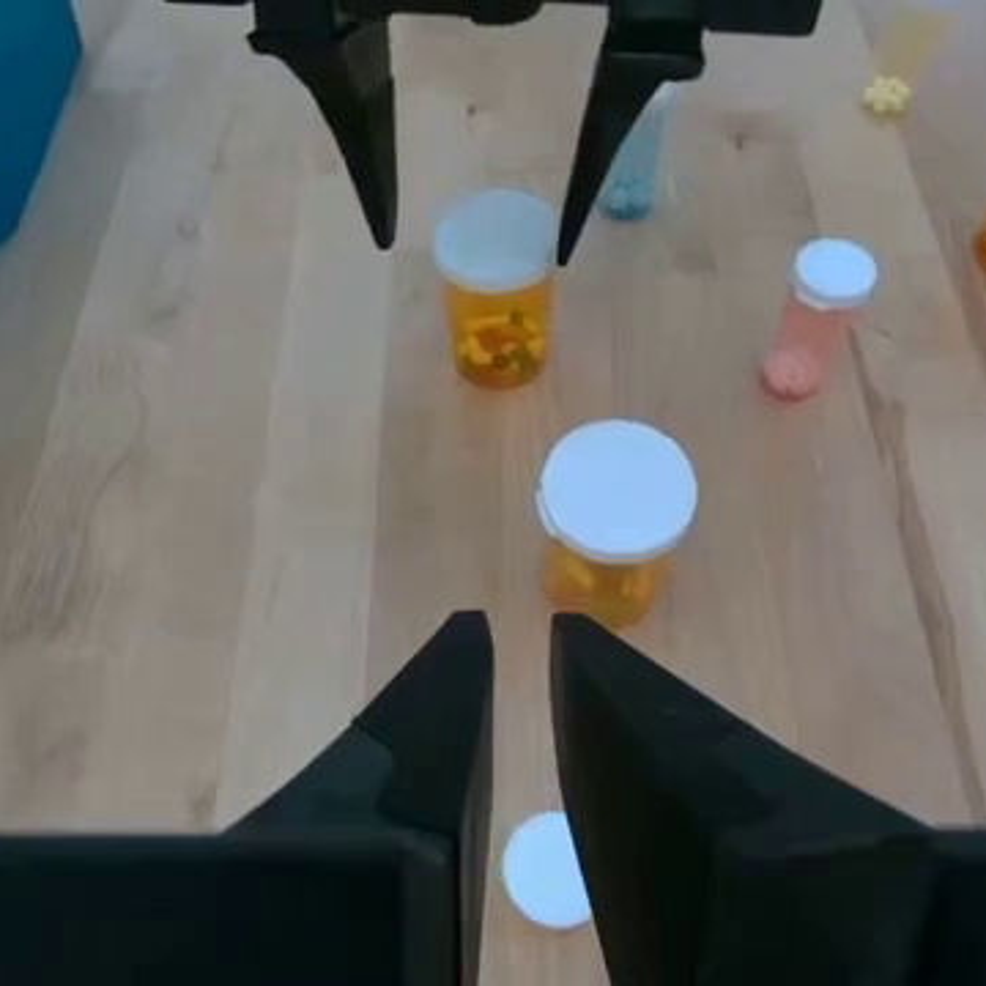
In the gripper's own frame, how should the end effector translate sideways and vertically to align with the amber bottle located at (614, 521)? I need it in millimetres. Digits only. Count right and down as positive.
38, 35
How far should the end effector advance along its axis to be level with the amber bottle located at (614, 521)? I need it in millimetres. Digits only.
137
